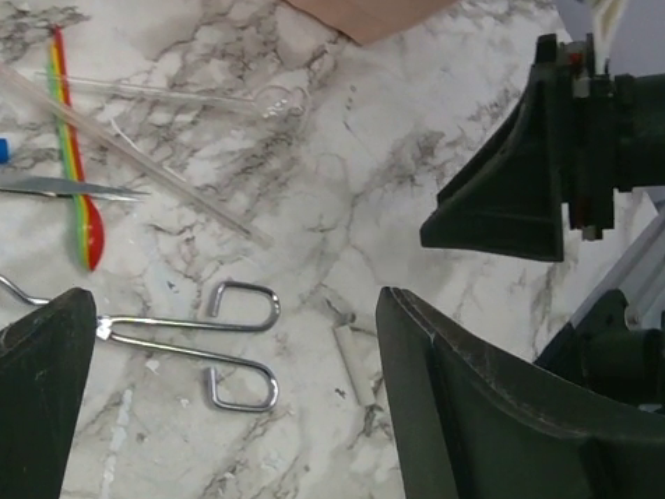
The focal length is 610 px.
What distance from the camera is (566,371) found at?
548 mm

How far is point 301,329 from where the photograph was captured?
39.6 centimetres

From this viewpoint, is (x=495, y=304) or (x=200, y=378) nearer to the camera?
(x=200, y=378)

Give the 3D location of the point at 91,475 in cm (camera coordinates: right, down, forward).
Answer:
(-12.1, 11.4, 29.6)

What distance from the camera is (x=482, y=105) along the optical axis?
579 mm

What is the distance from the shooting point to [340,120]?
45.9cm

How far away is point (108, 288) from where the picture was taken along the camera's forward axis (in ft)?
1.05

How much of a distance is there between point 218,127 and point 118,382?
0.563ft

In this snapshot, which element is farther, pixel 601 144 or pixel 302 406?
pixel 302 406

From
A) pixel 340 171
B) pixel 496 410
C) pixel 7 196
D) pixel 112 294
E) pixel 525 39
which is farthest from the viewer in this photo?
pixel 525 39

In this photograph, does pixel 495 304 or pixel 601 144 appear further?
pixel 495 304

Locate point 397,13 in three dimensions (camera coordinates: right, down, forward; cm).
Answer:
(4.6, -17.2, 44.1)

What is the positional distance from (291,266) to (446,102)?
0.784ft

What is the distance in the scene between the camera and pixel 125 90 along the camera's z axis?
13.80 inches

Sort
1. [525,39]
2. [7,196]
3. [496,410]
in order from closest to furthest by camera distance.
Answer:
[496,410] < [7,196] < [525,39]

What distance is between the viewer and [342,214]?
0.44 m

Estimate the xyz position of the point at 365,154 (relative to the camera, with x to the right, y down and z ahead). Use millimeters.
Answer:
(24, -73, 467)

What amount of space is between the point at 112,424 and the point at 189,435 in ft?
0.15

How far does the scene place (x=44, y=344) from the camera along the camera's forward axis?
0.11m

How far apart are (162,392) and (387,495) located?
6.88 inches

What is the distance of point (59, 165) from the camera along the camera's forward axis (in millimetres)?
317

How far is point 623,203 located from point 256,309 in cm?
50.0

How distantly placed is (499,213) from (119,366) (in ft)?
0.73
